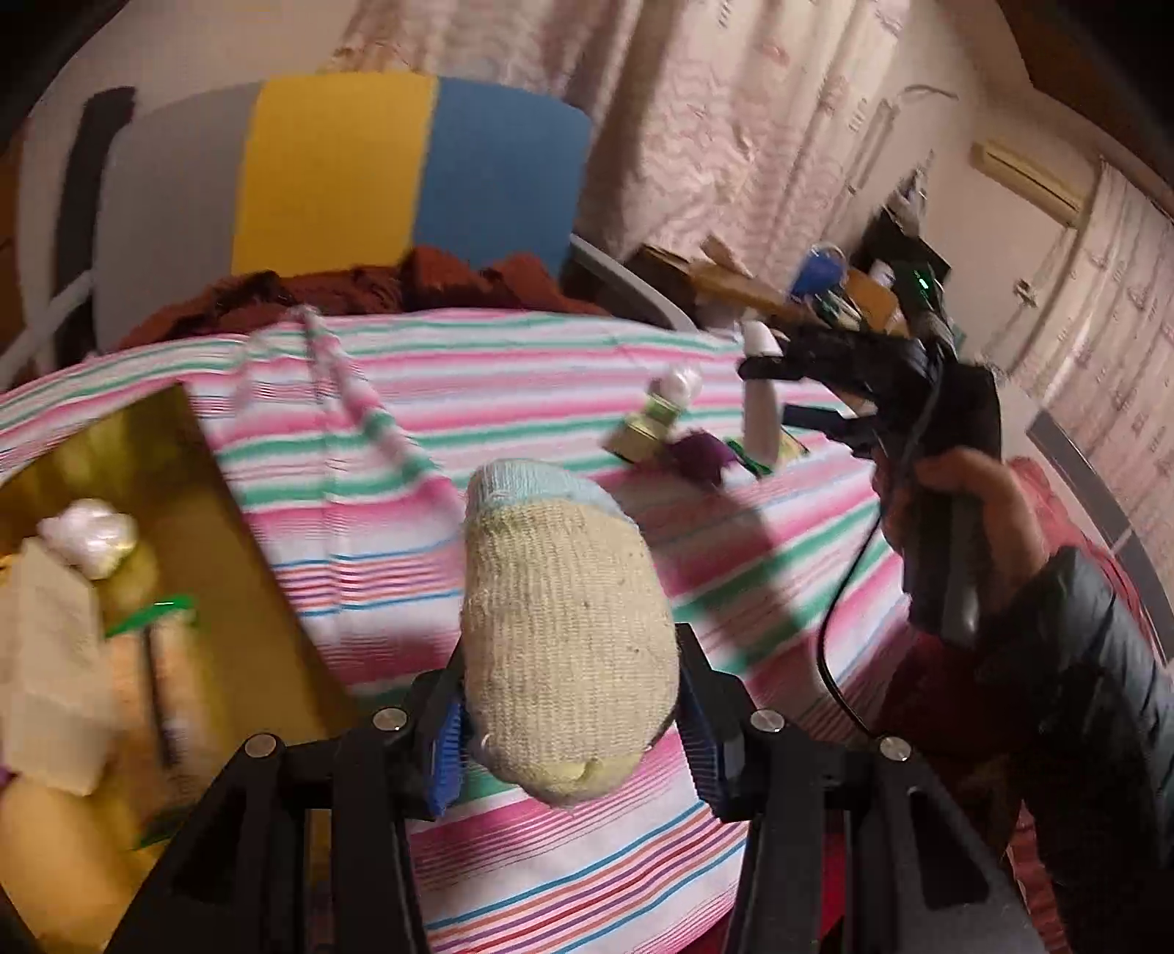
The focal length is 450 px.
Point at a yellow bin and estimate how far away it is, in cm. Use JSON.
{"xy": [221, 529], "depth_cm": 19.6}
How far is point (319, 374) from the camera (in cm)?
30.5
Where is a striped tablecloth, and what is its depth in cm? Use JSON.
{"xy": [514, 382], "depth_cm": 38.9}
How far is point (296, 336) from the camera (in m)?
0.343
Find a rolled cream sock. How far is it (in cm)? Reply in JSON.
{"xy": [562, 632], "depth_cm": 8.9}
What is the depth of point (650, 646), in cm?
9.4
